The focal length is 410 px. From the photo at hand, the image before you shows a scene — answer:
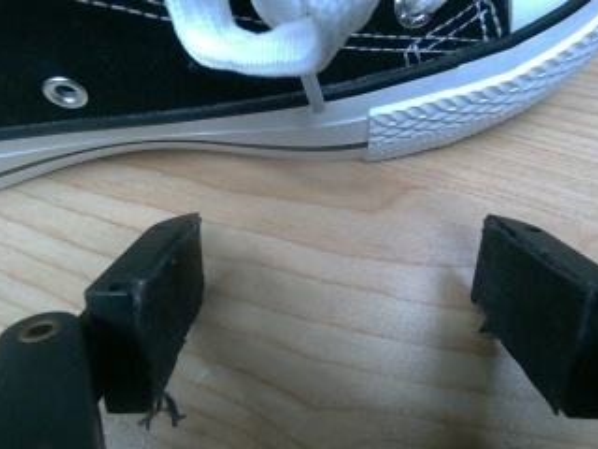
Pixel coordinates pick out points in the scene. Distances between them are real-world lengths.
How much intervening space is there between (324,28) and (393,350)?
0.076m

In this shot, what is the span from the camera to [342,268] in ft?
0.356

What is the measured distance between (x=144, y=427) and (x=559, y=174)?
133 millimetres

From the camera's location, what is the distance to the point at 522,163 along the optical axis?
4.92 inches

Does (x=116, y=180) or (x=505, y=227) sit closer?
(x=505, y=227)

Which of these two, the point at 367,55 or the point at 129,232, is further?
the point at 129,232

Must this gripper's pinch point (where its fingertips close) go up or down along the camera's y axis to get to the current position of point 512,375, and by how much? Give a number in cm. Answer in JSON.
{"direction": "down", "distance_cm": 2.9}

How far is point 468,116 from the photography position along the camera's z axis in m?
0.108

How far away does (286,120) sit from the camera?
101 mm

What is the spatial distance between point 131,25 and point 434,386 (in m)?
0.100

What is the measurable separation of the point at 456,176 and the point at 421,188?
12 millimetres

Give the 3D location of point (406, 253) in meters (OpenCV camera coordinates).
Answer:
(0.029, 0.008, 0.111)

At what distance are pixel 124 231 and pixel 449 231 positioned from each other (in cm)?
9.2

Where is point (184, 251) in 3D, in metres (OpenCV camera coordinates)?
(-0.023, 0.005, 0.080)

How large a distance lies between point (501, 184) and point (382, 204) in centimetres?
3.7

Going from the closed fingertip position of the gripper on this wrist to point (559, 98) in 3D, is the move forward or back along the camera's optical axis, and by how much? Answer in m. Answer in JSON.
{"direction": "forward", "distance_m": 0.026}

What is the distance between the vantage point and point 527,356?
7.4cm

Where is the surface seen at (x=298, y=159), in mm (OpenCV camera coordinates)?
(0, -20, 127)

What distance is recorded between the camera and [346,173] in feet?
0.406

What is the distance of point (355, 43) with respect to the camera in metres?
0.093

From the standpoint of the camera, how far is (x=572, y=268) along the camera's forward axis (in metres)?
0.067

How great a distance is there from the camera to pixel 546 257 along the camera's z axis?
0.071 metres

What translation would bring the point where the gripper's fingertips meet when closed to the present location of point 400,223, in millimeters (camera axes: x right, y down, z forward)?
(20, -7, 3)

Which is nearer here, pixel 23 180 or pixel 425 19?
pixel 425 19

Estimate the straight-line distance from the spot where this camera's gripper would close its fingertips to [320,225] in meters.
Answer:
0.007
